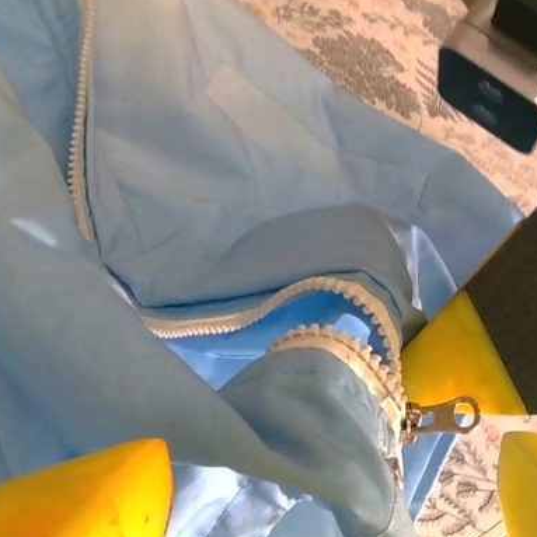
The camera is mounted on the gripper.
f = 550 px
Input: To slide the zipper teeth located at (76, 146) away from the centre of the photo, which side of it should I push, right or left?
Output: right
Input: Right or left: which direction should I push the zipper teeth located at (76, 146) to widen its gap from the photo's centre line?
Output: left
